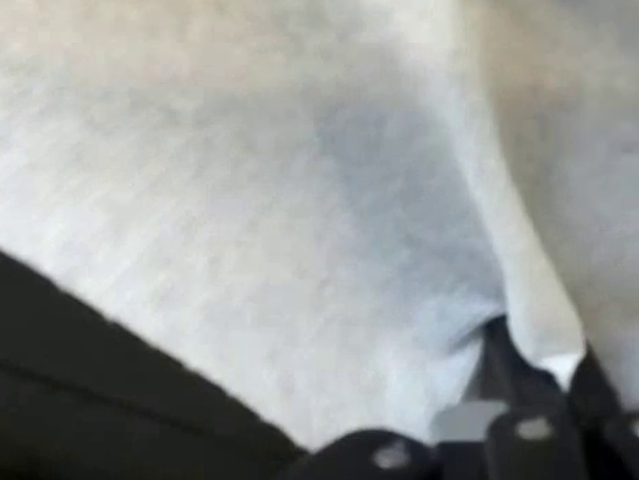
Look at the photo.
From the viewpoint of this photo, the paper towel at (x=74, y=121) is 15 centimeters away.
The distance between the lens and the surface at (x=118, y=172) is 15 centimeters.
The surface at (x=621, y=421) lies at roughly 13 centimeters from the camera.
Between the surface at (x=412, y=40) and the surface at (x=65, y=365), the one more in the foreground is the surface at (x=412, y=40).
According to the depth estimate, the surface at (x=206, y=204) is 15 centimeters from the camera.
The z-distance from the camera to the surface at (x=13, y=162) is 15 centimeters.
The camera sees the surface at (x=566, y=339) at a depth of 15 centimeters.
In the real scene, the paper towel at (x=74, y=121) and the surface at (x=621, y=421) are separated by 9 centimeters, point to point.
